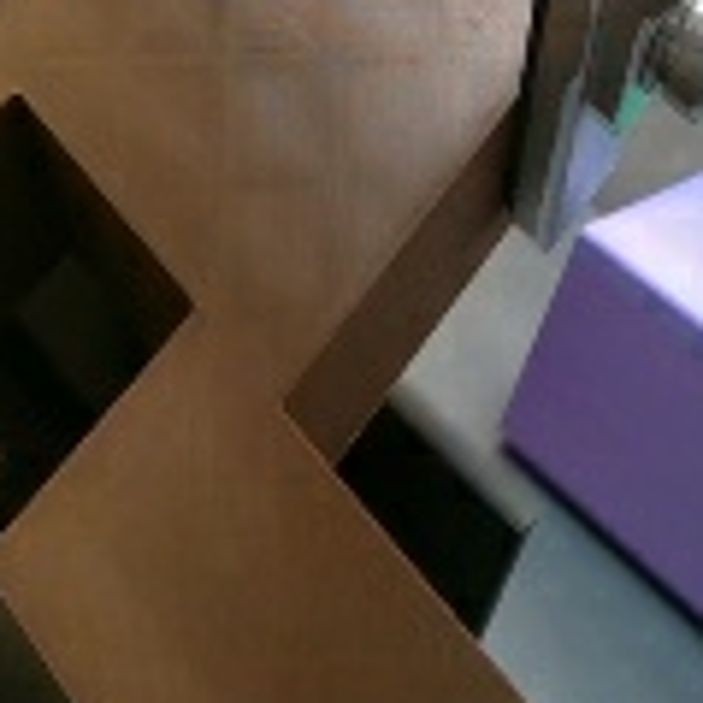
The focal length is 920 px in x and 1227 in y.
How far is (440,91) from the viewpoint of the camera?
4.72 inches

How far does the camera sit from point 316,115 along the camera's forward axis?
0.117 metres

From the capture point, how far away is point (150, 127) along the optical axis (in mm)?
116

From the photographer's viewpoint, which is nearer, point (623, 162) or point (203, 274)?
point (203, 274)

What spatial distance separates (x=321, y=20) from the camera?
0.123 m

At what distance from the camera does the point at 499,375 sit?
0.305 meters

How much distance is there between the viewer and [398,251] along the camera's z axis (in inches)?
4.38

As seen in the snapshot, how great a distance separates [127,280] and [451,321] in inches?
8.01

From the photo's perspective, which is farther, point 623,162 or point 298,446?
point 623,162

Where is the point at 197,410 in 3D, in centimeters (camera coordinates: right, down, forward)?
(-1.7, 0.5, 10.3)

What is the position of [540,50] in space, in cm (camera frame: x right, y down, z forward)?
(2.3, -2.8, 11.0)

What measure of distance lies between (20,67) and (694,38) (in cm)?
8.6

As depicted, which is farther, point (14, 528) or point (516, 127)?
point (516, 127)

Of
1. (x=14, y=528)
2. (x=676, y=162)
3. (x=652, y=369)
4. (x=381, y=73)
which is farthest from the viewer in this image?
(x=676, y=162)

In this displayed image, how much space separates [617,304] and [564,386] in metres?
0.023

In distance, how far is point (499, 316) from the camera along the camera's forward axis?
34.4 centimetres

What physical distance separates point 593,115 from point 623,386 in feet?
0.436

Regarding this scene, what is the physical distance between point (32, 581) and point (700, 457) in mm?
185

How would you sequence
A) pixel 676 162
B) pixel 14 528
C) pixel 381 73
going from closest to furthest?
pixel 14 528
pixel 381 73
pixel 676 162

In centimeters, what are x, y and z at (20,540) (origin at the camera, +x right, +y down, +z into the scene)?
(-3.5, 1.5, 9.9)

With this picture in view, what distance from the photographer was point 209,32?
0.398 ft

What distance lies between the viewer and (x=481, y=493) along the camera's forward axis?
13.1 cm

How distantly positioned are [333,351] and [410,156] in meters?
0.022
